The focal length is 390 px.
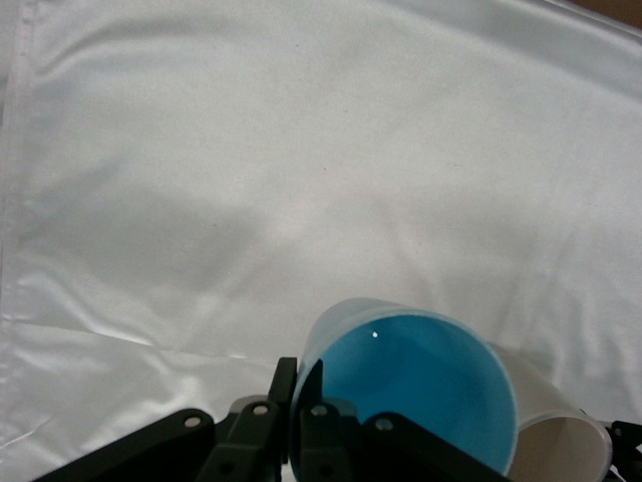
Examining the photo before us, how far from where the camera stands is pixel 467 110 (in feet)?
1.026

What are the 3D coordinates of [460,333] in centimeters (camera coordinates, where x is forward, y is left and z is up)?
(16.4, -5.8, -3.7)

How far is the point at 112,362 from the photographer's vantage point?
1.141 ft

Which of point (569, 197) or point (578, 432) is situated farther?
point (569, 197)

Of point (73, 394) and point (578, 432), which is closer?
point (578, 432)

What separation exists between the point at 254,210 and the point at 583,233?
11.48 inches

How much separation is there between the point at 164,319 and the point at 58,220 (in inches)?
4.61

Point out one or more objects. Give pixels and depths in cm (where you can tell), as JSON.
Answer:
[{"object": "white mug", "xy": [564, 448]}, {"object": "cloth", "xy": [301, 152], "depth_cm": 31.3}, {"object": "cup", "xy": [421, 381], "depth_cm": 19.0}]

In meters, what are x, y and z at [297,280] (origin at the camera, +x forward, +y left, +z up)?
(0.340, 0.023, -0.031)

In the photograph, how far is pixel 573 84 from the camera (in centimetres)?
31.3

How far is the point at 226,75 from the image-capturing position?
0.967ft

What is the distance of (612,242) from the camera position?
34.9 cm

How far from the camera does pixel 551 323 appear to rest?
1.202ft

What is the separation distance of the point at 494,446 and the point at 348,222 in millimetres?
210

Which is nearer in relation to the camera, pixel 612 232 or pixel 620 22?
pixel 620 22

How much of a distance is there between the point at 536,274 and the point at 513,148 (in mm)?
118

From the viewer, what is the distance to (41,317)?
33.3cm

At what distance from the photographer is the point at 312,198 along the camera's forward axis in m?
0.323
